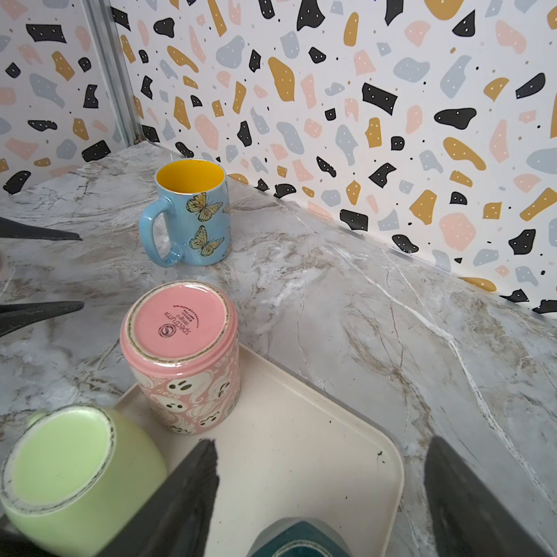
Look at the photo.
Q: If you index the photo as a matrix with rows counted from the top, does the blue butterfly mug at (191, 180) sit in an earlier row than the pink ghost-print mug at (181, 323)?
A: yes
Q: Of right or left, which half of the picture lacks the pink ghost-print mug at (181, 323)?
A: right
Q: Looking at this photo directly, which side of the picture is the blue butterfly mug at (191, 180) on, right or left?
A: left
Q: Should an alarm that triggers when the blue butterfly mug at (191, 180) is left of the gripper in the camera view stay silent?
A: no
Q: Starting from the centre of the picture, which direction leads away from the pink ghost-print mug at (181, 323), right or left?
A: right
